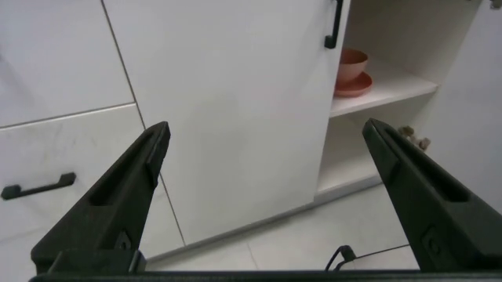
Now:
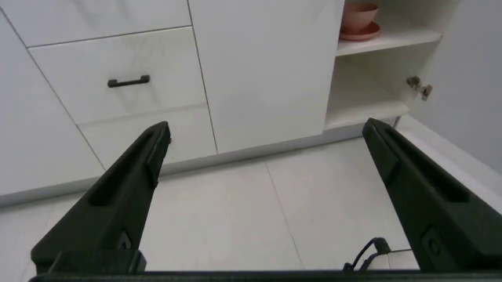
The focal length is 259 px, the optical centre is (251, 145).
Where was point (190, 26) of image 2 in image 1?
[133, 103]
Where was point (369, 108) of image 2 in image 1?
[363, 164]
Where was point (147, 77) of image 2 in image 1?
[71, 175]
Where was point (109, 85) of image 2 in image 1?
[5, 197]
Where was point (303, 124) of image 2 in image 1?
[292, 198]
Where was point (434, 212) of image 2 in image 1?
on the gripper
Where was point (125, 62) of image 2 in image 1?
[30, 159]
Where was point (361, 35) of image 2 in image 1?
[354, 91]
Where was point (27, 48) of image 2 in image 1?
out of view
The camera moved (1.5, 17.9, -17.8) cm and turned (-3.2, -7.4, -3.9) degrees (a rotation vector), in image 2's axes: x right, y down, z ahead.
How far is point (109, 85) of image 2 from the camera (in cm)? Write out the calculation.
Same point in image 1: (5, 197)
Lens distortion: small
Without the rotation = (5, 197) rotated by (3.2, 7.4, 3.9) degrees = (61, 164)
Parallax in y = 164 - 85 = 79 px
Pixels from centre = 164 - 145 = 19 px
Depth = (focal length * move down - pixels from centre * move ahead) / parallax = (259 * 17.9 - 19 * (-17.8)) / 79 = (4636.1 - (-338.2)) / 79 = 4974.3 / 79 = 63.0 cm
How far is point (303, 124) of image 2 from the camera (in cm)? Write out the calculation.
Same point in image 1: (292, 198)
Lens distortion: small
Without the rotation = (292, 198) rotated by (3.2, 7.4, 3.9) degrees = (323, 188)
Parallax in y = 188 - 124 = 64 px
Pixels from centre = 188 - 145 = 43 px
Depth = (focal length * move down - pixels from centre * move ahead) / parallax = (259 * 17.9 - 43 * (-17.8)) / 64 = (4636.1 - (-765.4)) / 64 = 5401.5 / 64 = 84.4 cm
